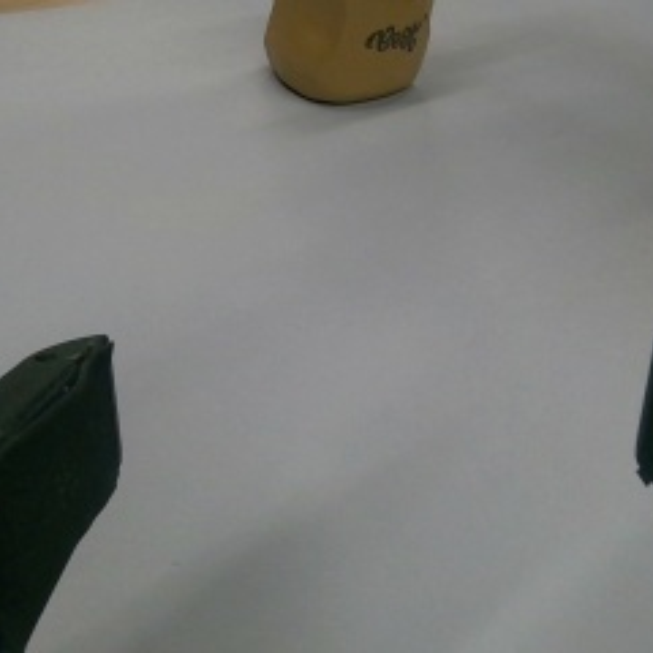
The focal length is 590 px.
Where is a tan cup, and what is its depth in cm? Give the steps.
Pixel: (344, 44)
Opposite edges: (268, 51), (423, 51)
Apparent size = 423 - 268 = 155 px
Physical size: about 7.9 cm
Distance = focal length * physical size / apparent size = 590 * 7.9 / 155 = 30.1 cm
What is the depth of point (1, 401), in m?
0.070
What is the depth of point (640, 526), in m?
0.153
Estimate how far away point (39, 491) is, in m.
0.069
